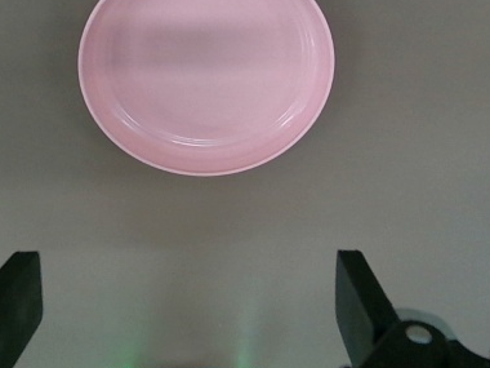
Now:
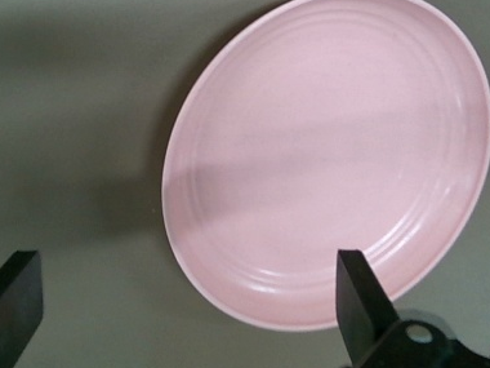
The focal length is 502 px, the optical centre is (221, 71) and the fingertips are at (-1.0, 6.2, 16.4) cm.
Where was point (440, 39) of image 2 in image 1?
out of view
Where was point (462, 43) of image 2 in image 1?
[312, 3]
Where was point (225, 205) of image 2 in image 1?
[129, 72]
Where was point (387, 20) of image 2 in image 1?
out of view
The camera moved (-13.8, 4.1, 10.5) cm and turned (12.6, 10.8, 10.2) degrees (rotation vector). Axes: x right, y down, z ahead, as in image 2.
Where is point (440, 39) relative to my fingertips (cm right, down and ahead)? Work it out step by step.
In image 1: out of view, so can't triangulate
Depth by eye ≈ 27.4 cm
Right of the camera = (x - centre x) · depth / focal length = (440 - 221) · 27.4 / 502 = 12.0 cm
Down from the camera = (y - centre y) · depth / focal length = (39 - 71) · 27.4 / 502 = -1.7 cm
Offset = (right, down, depth) - fingertips = (12.0, -1.7, 27.4) - (-1.0, 6.2, 16.4) = (13.0, -7.9, 11.0) cm
Would closing now pinch that exact spot? no
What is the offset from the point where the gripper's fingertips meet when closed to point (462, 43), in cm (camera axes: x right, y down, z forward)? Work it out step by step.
In image 1: (312, 3)
Lens distortion: small
Without the rotation = (312, 3) rotated by (-12.6, -10.8, -10.2) degrees = (213, 107)
Shift in x = 213 - 462 = -249 px
Pixels from centre = 213 - 221 = -8 px
Depth = (focal length · move right - pixels from centre · move ahead) / shift = (502 · (-13.8) - (-8) · 10.5) / (-249) = (-6927.6 - (-84)) / (-249) = -6843.6 / (-249) = 27.5 cm
Right of the camera = (x - centre x) · depth / focal length = (462 - 221) · 27.5 / 502 = 13.2 cm
Down from the camera = (y - centre y) · depth / focal length = (43 - 71) · 27.5 / 502 = -1.5 cm
Offset = (right, down, depth) - fingertips = (13.2, -1.5, 27.5) - (-1.0, 6.2, 16.4) = (14.2, -7.7, 11.1) cm
Would closing now pinch that exact spot? no
